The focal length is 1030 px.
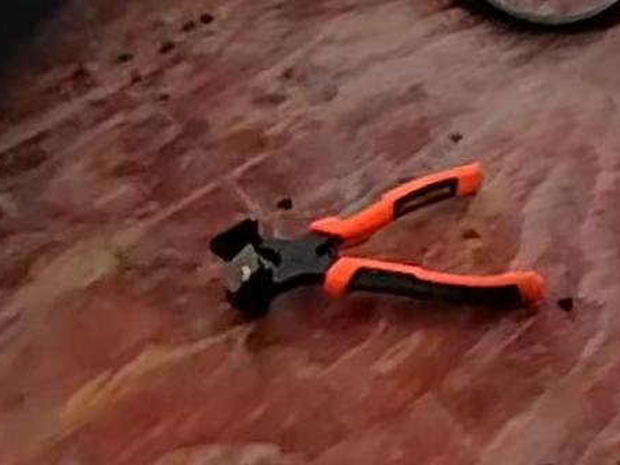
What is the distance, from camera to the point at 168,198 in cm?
59.8

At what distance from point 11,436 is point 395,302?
0.654 feet

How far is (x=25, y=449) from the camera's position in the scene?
0.489m

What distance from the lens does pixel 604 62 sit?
69.2 cm

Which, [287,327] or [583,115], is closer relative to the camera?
[287,327]

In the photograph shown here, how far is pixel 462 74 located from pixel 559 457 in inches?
11.20

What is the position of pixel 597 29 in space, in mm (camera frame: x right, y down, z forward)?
(200, -141, 710)

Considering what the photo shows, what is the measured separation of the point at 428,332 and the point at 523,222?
0.338 ft

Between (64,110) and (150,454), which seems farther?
(64,110)

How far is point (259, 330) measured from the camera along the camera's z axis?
1.764ft

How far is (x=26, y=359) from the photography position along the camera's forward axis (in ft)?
1.714

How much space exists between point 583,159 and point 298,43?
8.13 inches

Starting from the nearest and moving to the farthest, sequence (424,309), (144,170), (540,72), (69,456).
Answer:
1. (69,456)
2. (424,309)
3. (144,170)
4. (540,72)

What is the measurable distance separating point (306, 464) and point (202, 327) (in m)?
0.099

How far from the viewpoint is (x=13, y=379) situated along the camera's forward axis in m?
0.512

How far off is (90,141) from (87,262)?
0.098 meters

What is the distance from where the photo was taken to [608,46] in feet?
2.301

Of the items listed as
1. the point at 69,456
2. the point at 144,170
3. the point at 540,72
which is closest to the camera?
the point at 69,456

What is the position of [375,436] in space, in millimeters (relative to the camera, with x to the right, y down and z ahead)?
(32, 98, 492)

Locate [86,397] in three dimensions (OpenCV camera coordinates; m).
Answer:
(-0.108, 0.080, 0.505)

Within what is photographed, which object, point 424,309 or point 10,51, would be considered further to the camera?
point 10,51

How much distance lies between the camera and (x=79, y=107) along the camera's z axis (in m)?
0.650

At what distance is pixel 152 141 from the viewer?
0.629 metres
